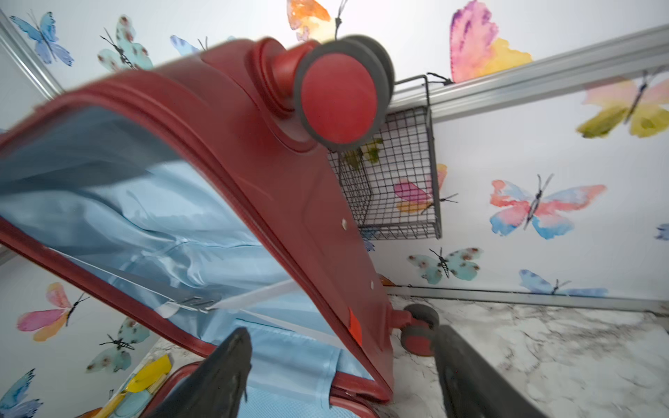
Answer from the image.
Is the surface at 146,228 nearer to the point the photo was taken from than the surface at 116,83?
no
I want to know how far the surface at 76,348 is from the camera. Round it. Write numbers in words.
twenty-three inches
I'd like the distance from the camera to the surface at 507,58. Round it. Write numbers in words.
twelve inches
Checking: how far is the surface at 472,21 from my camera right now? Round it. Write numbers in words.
twelve inches
